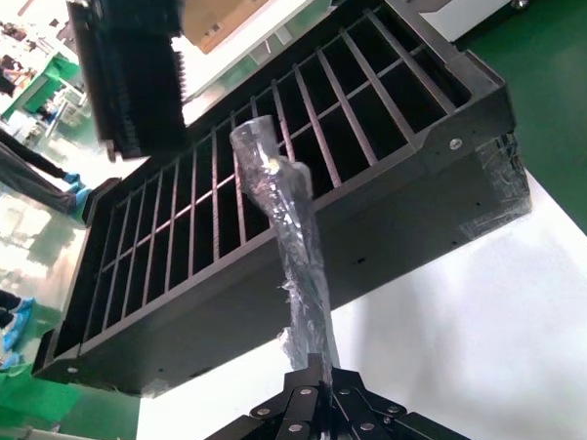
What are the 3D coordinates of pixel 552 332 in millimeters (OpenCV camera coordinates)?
(217, 94, 318)

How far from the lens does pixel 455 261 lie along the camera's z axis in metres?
0.399

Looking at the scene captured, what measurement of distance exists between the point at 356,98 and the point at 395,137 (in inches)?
2.50

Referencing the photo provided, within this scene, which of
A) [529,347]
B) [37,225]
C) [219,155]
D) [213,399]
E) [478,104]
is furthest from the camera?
[37,225]

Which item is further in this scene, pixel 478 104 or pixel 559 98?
pixel 559 98

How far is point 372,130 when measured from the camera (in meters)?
0.428

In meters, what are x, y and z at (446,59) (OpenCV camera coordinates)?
(0.131, -0.138, 0.327)

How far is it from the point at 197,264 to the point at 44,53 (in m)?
7.160

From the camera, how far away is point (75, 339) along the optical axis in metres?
0.495

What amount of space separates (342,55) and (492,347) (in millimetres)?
394

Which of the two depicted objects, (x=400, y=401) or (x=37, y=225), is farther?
(x=37, y=225)

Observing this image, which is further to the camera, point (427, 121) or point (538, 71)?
point (538, 71)

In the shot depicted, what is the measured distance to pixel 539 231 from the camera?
36.6 centimetres

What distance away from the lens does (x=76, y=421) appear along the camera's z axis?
5.862 feet

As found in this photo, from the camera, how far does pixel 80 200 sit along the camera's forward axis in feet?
11.006

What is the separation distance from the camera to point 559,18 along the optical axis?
52.86 inches

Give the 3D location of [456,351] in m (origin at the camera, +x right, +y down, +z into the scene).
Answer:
(0.151, 0.122, 0.352)

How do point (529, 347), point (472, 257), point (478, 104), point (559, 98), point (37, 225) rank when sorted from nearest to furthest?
point (478, 104)
point (529, 347)
point (472, 257)
point (559, 98)
point (37, 225)

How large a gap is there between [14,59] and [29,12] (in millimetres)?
739

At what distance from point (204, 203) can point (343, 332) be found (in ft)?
0.784

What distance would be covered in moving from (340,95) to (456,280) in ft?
0.779

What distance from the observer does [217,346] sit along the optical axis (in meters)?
0.466

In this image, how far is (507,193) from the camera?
349mm
